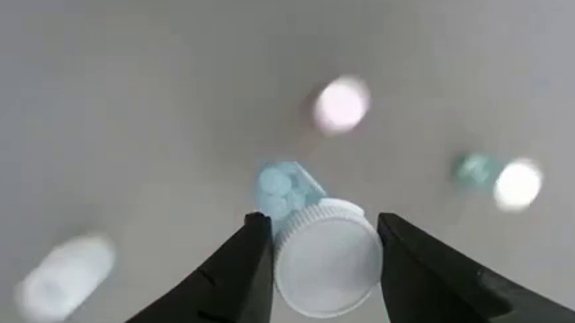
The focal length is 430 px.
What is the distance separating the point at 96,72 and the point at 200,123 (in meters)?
0.08

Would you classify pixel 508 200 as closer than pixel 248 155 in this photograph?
Yes

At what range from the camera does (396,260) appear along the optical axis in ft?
0.29

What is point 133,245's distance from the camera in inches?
11.78

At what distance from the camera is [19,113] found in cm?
28.7

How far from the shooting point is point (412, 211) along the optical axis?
0.992 ft

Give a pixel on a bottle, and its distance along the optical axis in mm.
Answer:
(323, 253), 90 mm

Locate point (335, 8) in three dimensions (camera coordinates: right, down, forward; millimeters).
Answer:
(33, -103, 287)

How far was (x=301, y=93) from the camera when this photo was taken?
29.2 cm

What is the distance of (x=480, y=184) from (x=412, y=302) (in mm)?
240

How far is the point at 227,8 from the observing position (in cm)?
28.5

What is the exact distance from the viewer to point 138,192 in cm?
29.6

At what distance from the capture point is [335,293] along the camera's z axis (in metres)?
0.09

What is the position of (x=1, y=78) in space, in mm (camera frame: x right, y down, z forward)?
(-189, -55, 284)

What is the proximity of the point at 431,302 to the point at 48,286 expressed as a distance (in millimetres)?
230

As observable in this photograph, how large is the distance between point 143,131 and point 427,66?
19.9cm

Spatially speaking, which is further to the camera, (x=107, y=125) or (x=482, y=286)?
(x=107, y=125)
